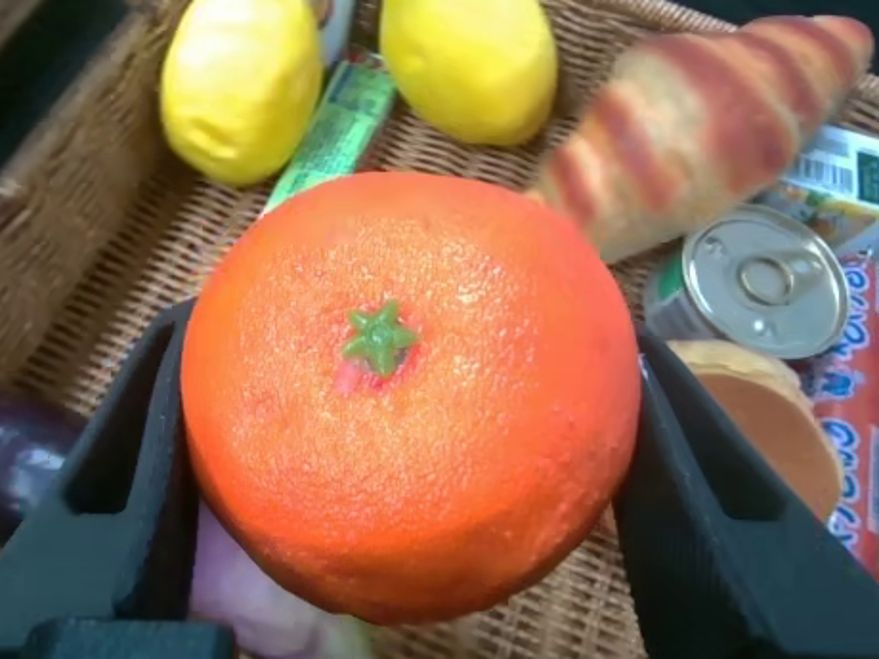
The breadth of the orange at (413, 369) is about 68 millimeters.
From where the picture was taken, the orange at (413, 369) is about 84 millimeters away.
